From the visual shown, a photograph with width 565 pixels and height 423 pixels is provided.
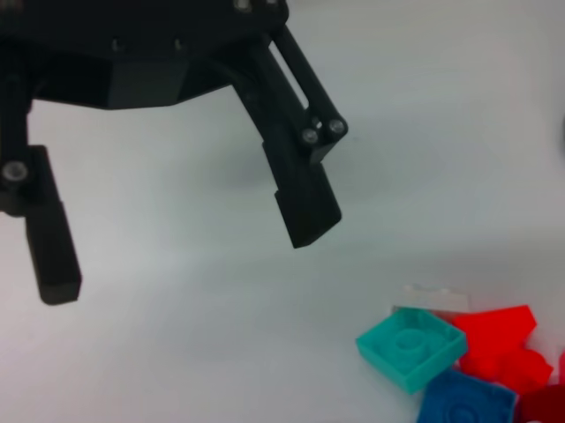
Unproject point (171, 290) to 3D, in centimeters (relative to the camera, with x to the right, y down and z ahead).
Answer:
(-5.7, 3.7, 26.2)

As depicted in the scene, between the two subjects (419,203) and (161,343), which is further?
(419,203)

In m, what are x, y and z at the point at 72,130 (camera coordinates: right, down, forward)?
(-0.139, -0.054, 0.348)

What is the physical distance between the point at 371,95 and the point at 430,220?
0.361 feet

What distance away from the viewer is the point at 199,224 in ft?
0.946

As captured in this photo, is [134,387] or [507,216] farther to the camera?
[507,216]

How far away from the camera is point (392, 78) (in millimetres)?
360

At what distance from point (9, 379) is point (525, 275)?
0.238 metres

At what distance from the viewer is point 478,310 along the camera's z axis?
24.2cm

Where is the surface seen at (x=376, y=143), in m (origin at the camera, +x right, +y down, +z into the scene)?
(0.053, -0.042, 0.320)

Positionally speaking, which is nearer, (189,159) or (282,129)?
(282,129)

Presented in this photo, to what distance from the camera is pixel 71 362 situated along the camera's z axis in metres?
0.241

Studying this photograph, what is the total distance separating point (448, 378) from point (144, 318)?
13.8cm

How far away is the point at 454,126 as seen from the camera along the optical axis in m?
0.324

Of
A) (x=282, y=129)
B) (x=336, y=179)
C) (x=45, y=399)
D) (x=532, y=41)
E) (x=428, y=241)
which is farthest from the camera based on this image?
(x=532, y=41)

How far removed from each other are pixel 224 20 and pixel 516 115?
0.811 ft

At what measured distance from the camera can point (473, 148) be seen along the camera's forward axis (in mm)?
310

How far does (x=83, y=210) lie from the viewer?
0.301 meters

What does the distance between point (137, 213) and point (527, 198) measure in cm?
20.9

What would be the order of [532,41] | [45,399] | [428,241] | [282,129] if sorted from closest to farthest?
[282,129], [45,399], [428,241], [532,41]

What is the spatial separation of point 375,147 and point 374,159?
0.010 metres

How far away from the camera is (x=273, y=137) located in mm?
142

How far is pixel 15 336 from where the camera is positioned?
0.826ft
